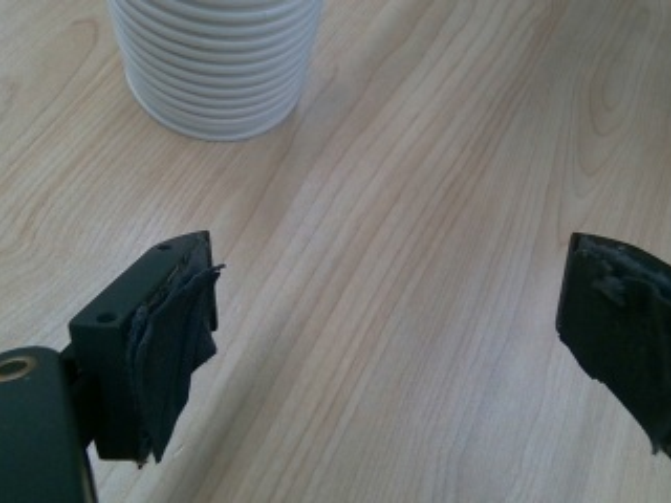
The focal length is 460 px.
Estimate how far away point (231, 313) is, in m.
0.16
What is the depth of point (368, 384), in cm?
16.0
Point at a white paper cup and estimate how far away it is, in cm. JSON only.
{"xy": [217, 55], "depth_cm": 14.3}
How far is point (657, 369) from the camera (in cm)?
6.9
